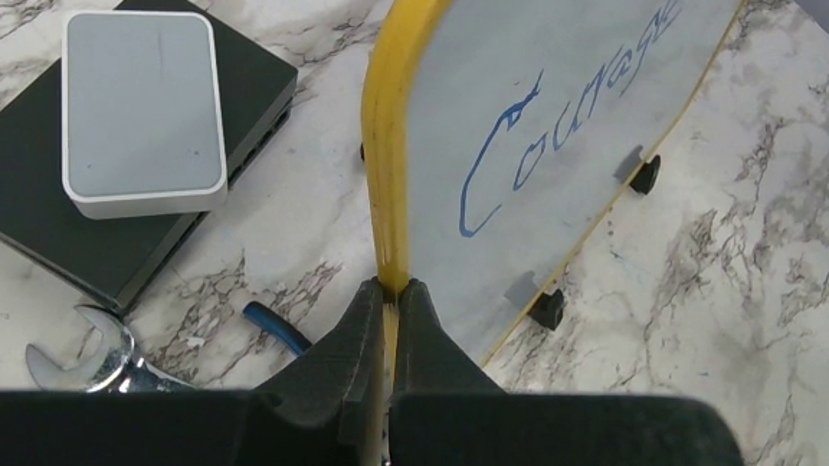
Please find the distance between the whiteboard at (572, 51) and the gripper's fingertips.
82 mm
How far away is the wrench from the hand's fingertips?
211 mm
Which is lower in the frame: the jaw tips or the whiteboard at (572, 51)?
the jaw tips
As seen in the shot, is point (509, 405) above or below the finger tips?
below
